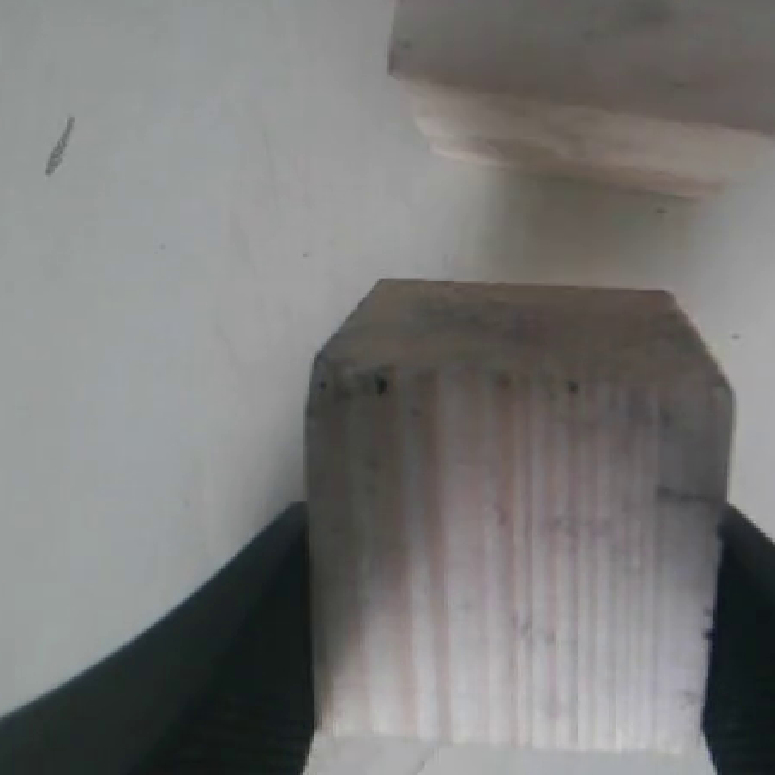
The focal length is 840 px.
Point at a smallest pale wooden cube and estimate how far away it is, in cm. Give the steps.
Pixel: (518, 444)
Edges: (312, 507), (716, 525)
Apparent size = √((716 - 312)² + (525 - 507)²) = 404 px
Physical size ≈ 4.4 cm
Depth = focal length × physical size / apparent size = 840 × 4.4 / 404 = 9.1 cm
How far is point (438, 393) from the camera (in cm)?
8.9
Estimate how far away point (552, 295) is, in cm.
12.3
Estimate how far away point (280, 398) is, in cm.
18.8
